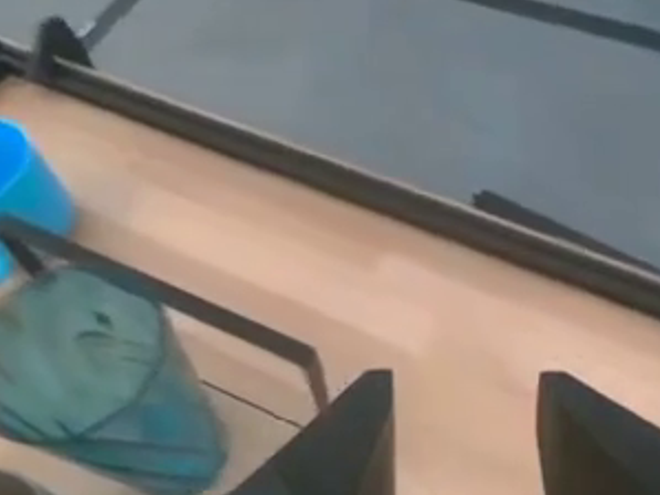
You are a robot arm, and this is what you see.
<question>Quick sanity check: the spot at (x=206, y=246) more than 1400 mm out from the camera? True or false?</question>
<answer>false</answer>
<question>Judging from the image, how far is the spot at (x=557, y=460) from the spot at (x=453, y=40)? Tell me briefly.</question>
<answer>Straight line: 1989 mm.</answer>
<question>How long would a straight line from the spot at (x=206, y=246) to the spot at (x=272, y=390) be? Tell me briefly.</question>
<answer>145 mm or so.</answer>
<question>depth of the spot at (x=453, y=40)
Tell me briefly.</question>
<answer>Estimated at 1967 mm.</answer>
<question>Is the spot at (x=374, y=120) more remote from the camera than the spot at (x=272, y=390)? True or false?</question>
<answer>true</answer>
